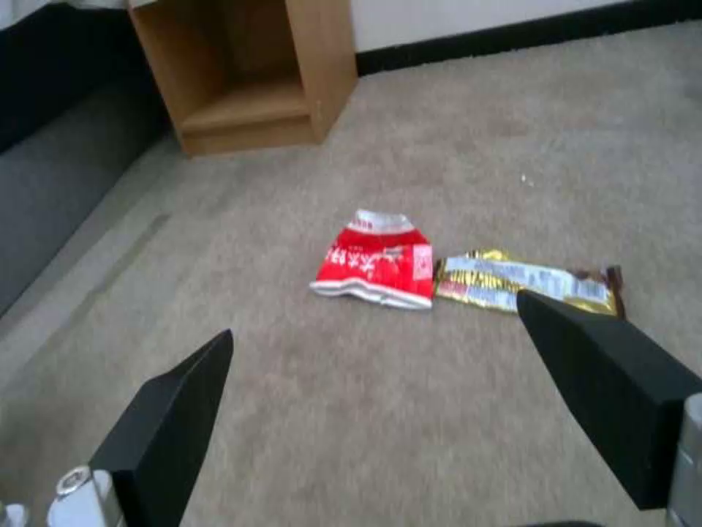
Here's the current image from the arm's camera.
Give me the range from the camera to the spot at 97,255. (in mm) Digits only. 705
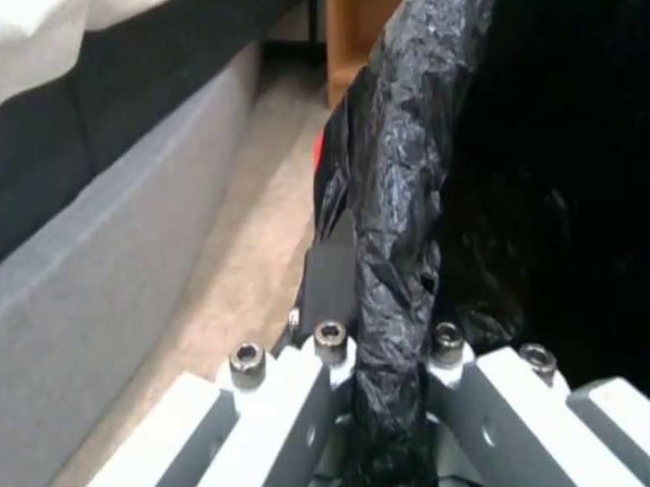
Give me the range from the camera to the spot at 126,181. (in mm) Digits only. 458
